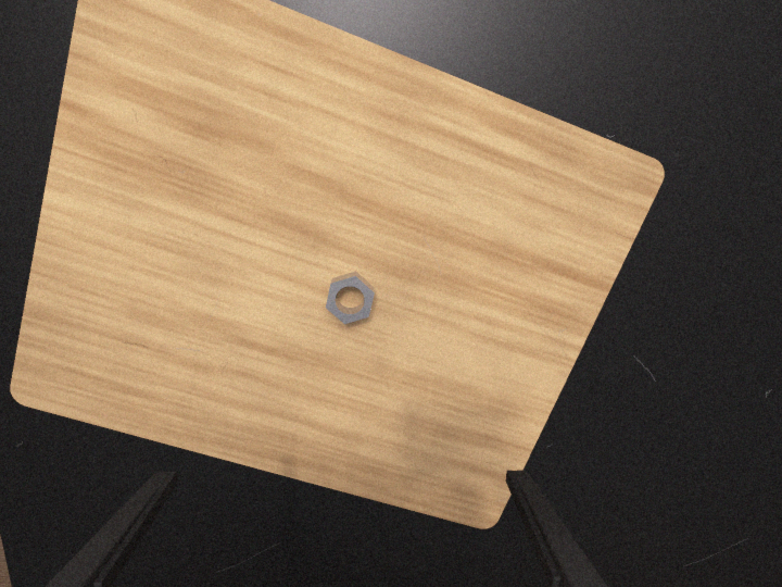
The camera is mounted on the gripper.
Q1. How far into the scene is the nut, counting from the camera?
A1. The depth is 27.2 centimeters.

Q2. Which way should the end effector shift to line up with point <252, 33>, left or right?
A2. Going by the photo, left.

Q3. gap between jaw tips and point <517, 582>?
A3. 27.3 centimeters.

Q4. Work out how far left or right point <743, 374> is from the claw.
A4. It comes to 25.4 centimeters to the right.

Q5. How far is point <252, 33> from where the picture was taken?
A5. Maybe 24.0 centimeters.

